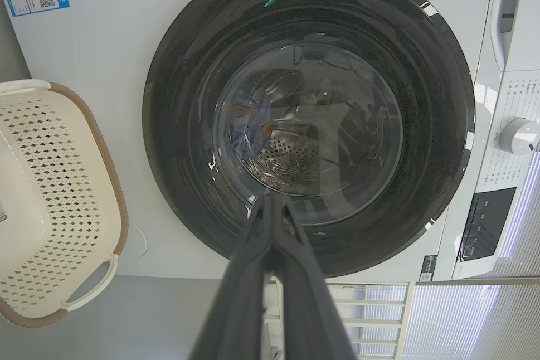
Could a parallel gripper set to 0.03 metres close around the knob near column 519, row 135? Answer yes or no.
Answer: no
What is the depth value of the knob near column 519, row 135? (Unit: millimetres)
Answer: 346
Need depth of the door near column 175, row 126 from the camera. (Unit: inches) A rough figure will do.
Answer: 14
